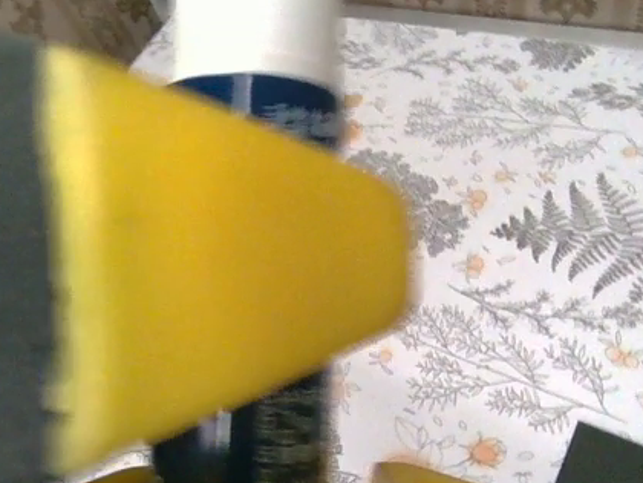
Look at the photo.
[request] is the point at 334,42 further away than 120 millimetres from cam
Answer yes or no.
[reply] no
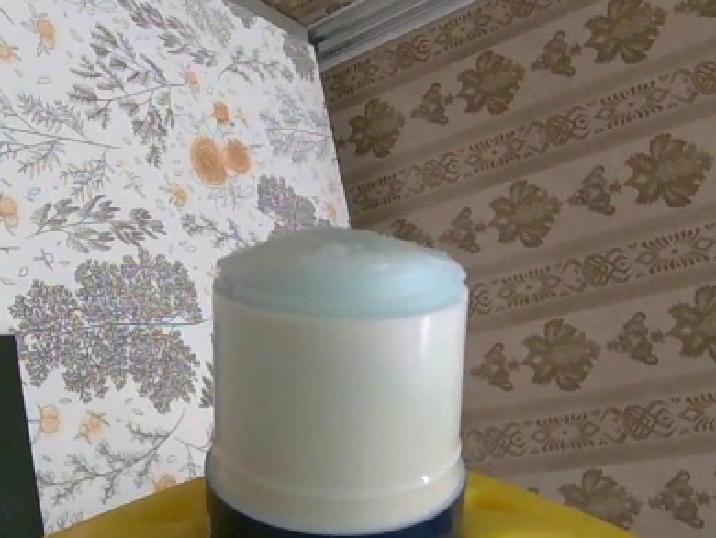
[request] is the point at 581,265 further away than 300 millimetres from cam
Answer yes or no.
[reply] yes
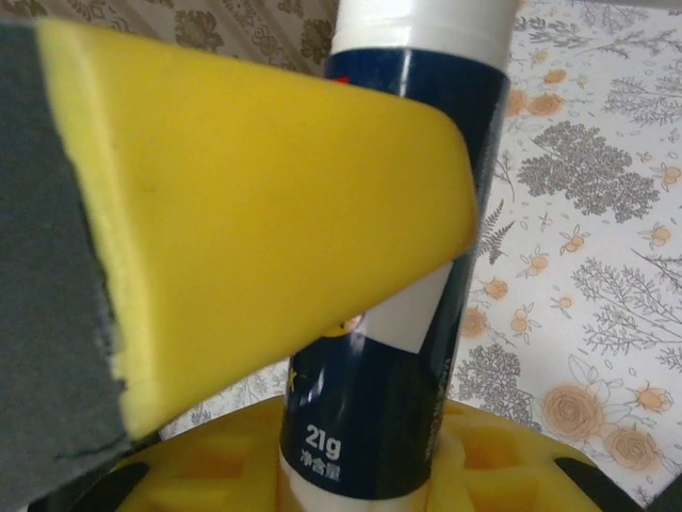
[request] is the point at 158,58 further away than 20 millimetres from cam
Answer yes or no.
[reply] yes
